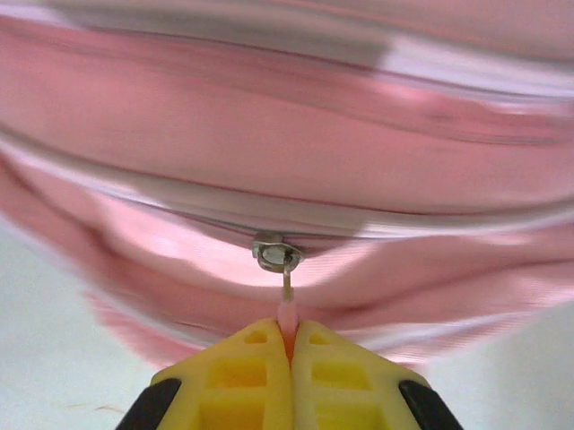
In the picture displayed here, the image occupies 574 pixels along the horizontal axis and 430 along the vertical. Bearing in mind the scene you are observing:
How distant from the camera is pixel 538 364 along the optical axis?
180 millimetres

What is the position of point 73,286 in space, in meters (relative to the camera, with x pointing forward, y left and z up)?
(0.216, 0.130, -0.045)

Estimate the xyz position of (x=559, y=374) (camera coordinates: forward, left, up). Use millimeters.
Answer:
(179, -141, -82)

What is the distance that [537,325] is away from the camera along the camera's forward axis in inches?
7.03

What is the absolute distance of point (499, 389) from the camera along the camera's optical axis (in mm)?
183

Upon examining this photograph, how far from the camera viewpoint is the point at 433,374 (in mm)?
187

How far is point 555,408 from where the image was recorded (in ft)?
0.59

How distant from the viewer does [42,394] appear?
0.23 metres

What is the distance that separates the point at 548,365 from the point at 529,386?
0.047 feet

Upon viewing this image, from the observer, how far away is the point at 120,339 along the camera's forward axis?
214 millimetres

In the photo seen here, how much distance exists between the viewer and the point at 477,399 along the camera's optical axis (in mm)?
185

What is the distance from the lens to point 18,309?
0.22 m

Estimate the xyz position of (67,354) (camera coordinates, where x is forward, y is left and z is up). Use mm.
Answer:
(220, 137, -89)
